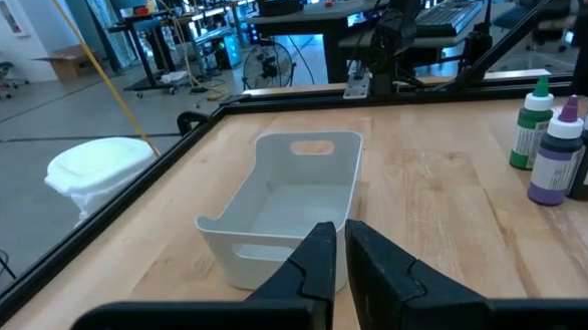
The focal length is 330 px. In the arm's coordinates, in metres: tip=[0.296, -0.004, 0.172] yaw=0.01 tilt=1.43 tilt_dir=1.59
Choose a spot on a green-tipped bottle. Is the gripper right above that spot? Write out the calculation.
Green-tipped bottle: pixel (535, 116)
Where the gripper would land: below the picture
Error right in the picture ≈ 0.259 m
Error up in the picture ≈ 0.286 m
Picture right, in the arm's axes = (cos(yaw), sin(yaw)) = (cos(0.01), sin(0.01)) = (1.000, 0.010)
Picture up, in the arm's axes = (-sin(yaw), cos(yaw)) = (-0.010, 1.000)
Move = error right × picture right + error up × picture up = 0.259 × (1.000, 0.010) + 0.286 × (-0.010, 1.000) = (0.256, 0.289) m
Goal = tip + move = (0.296, -0.004) + (0.256, 0.289) = (0.552, 0.285) m
Length of the move = √(0.256² + 0.289²) = 0.386 m
Lined up (within 0.02 m)? 0.386 ≥ 0.02, so no
